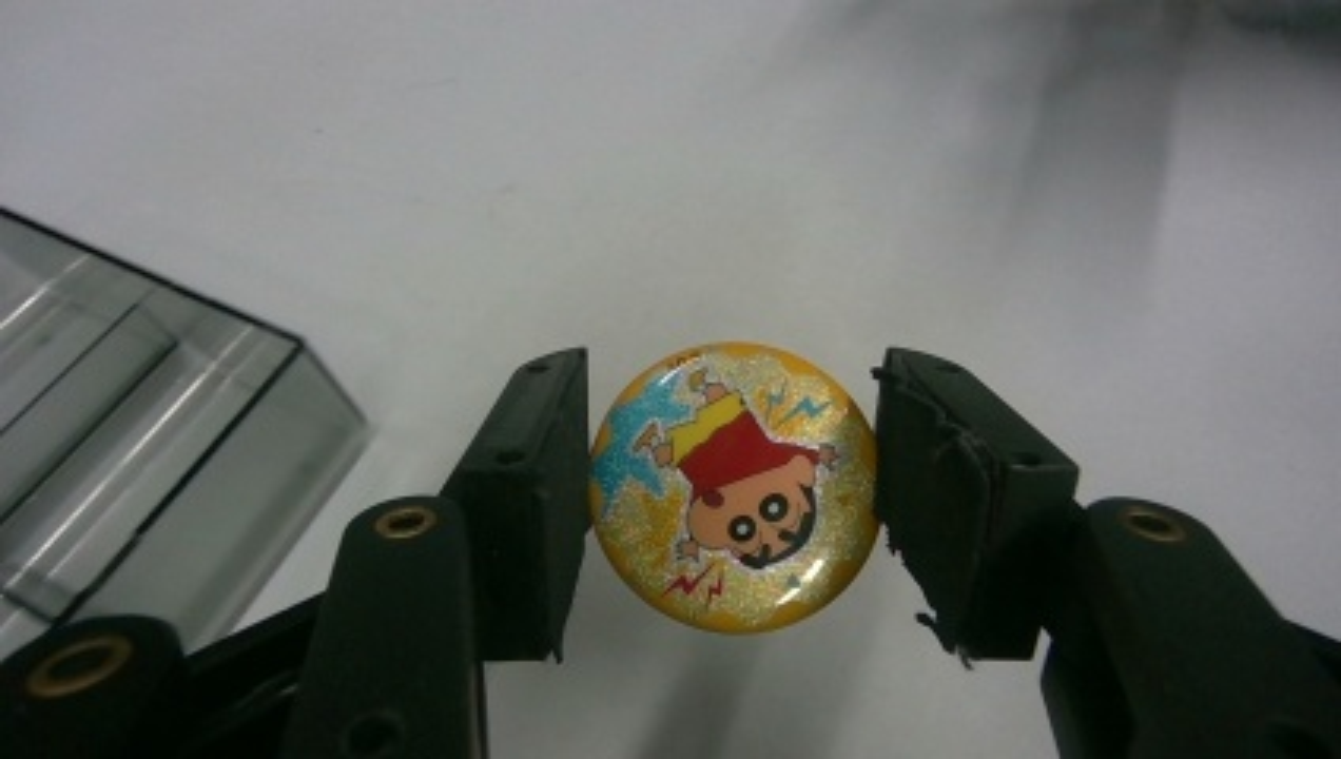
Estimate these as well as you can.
Give me the depth of the round cartoon badge at pixel (732, 450). [cm] Answer in JSON.
Answer: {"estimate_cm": 9}
Jaw opening for the round cartoon badge at pixel (732, 450)? [cm] Answer in JSON.
Answer: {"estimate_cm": 4}
